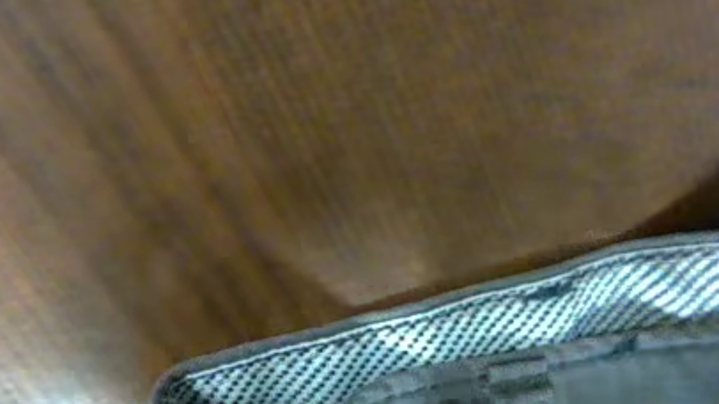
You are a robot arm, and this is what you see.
> How far back from the lens is the spot at pixel column 186, row 372?
~8.9 cm
> Could you estimate how far the spot at pixel column 486, row 139 is from the camera?
~10.1 cm
> How far from the camera would you say the spot at pixel column 420, row 369 is?
~9.5 cm
> What distance is there between the spot at pixel column 420, row 369 and the spot at pixel column 186, row 372?
~3.8 cm
